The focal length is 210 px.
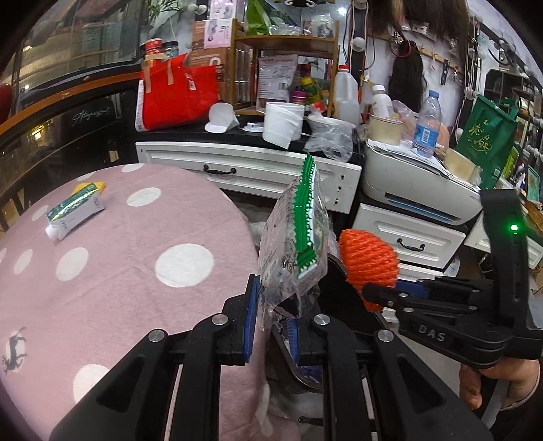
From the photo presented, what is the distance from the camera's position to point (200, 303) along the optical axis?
0.616ft

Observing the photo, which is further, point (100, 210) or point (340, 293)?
point (340, 293)

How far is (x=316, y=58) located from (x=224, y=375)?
3.376 feet

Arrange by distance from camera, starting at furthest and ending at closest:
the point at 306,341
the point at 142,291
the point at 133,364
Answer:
1. the point at 142,291
2. the point at 306,341
3. the point at 133,364

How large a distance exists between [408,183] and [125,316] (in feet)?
1.974

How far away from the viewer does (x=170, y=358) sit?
0.197ft

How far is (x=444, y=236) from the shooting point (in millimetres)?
512

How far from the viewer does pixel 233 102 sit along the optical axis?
715mm

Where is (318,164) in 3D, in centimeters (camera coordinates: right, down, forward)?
(11.8, -16.2, 50.9)

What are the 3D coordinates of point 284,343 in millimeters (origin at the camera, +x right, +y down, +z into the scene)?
(21, 201, 322)

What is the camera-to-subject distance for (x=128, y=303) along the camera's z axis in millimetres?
172

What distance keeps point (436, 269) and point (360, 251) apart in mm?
701

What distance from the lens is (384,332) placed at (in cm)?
6.5

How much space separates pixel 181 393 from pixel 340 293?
1.545 feet

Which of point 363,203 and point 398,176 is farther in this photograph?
point 363,203

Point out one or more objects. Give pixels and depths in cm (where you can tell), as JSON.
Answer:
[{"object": "cluttered black counter", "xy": [238, 134], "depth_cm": 53.7}, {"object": "grey printer", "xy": [417, 183], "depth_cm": 42.5}, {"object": "net", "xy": [368, 261]}, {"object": "red bag", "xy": [180, 92], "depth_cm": 51.6}, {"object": "yellow packet", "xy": [100, 186]}, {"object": "pink dotted table", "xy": [119, 278], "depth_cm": 19.4}]

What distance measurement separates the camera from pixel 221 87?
66.2 cm

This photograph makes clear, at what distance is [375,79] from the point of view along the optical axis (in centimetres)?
61.8
